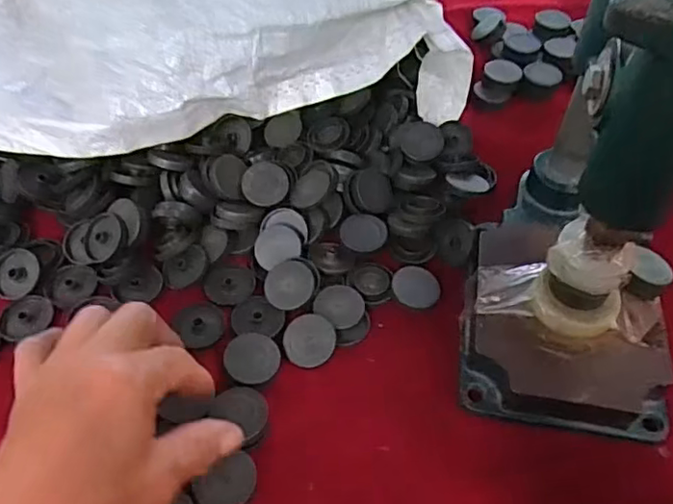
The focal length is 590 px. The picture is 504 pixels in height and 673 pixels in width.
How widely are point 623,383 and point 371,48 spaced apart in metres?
0.286

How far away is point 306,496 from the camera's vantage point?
318 mm

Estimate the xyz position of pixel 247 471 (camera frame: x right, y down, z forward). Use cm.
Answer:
(-4.6, 11.5, 30.9)

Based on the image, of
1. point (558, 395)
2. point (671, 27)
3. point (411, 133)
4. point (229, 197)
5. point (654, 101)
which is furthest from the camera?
point (411, 133)

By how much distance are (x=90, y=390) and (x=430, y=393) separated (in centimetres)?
19.2

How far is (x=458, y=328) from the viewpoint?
375 mm

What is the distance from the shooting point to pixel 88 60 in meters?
0.393

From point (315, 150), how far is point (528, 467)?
267 millimetres

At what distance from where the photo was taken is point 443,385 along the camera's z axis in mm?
352

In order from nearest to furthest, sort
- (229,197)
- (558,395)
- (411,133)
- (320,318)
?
1. (558,395)
2. (320,318)
3. (229,197)
4. (411,133)

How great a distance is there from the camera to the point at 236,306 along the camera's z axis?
384 millimetres

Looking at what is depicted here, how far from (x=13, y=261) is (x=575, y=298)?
36.0cm

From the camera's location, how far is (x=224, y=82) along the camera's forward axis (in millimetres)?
397

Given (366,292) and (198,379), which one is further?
(366,292)

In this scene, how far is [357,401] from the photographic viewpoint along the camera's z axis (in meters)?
0.347

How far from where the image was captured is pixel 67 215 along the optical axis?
1.370 feet

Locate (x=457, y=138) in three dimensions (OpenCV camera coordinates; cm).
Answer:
(9.7, -9.0, 47.1)

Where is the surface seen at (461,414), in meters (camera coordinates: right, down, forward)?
(0.072, 0.094, 0.340)

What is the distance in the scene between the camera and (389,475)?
1.062 ft

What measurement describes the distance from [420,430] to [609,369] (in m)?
0.112

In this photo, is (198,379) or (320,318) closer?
(198,379)

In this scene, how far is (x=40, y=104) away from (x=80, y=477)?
0.918ft
